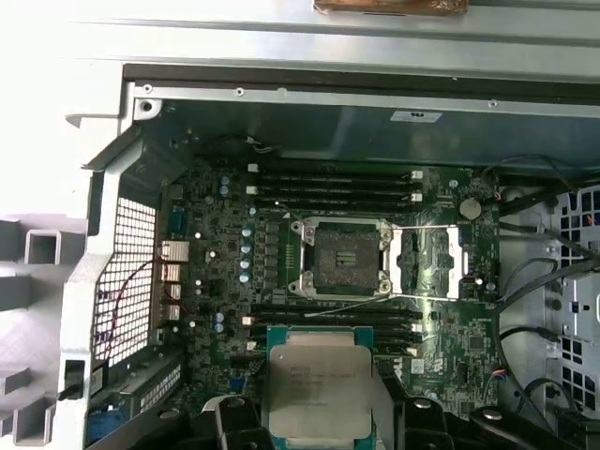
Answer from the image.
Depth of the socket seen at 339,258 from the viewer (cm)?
33.8 cm.

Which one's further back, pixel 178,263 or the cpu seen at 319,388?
Pixel 178,263.

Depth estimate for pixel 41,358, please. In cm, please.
34.5 cm.

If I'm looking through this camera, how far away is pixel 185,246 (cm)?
31.0 cm.

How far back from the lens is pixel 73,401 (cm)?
18.5 cm.

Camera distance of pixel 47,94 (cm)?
37.2 cm.

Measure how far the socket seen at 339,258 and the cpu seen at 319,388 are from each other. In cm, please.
19.2 cm.

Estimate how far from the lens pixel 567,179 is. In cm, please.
34.2 cm.

